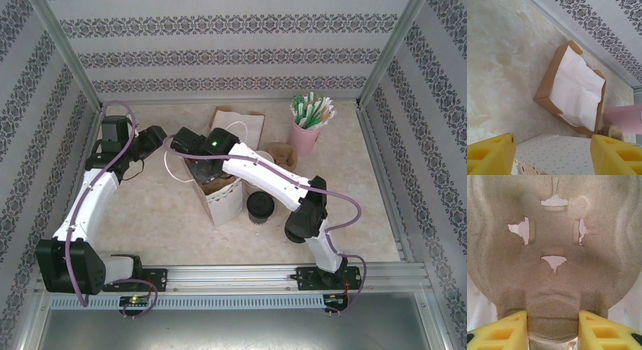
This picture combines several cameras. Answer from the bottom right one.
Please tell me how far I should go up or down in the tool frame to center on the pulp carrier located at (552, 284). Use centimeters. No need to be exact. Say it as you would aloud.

Up two centimetres.

